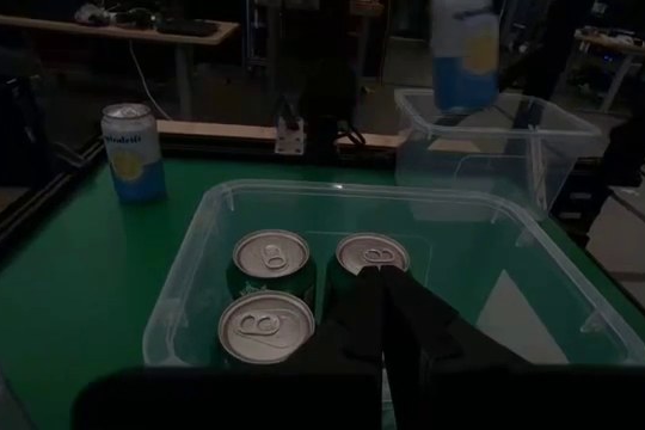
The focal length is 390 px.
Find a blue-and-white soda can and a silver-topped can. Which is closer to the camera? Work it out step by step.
Blue-and-white soda can: pixel (465, 22), depth ~ 37.3 cm
Silver-topped can: pixel (271, 264), depth ~ 26.5 cm
Comparison: 26.5 < 37.3
Answer: silver-topped can
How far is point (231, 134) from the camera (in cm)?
74.1
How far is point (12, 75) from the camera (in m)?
1.995
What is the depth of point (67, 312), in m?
0.367
